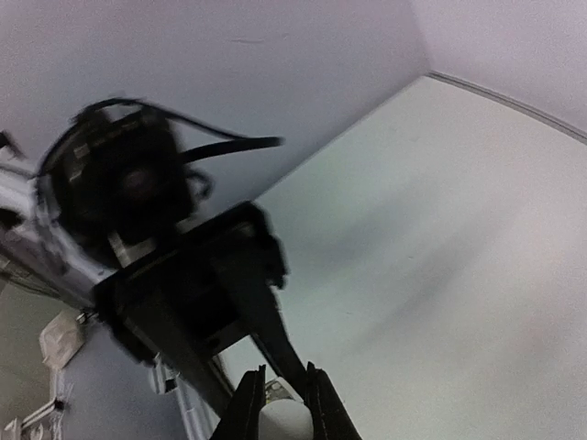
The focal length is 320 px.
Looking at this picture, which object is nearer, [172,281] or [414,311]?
[172,281]

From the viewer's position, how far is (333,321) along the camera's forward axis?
0.443 metres

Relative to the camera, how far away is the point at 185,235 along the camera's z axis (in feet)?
0.483

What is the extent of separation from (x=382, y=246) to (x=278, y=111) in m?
0.332

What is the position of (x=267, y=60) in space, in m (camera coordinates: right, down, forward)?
(-0.036, -0.299, 0.540)

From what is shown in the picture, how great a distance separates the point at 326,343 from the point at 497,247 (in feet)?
0.916

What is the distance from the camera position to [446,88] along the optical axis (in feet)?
2.164

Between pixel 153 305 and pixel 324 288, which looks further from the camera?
pixel 324 288

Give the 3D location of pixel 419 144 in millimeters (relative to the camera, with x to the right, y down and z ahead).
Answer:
(267, -154, 585)

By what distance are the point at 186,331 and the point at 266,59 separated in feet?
1.780

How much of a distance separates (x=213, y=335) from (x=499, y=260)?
401mm

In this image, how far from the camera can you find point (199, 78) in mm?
522

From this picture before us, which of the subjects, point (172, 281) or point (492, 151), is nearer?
point (172, 281)

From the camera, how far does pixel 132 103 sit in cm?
50.8

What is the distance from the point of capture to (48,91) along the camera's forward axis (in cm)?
43.1

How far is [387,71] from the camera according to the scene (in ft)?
2.028

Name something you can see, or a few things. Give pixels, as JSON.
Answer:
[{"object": "cap", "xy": [285, 423]}]

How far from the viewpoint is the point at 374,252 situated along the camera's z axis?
0.482 meters
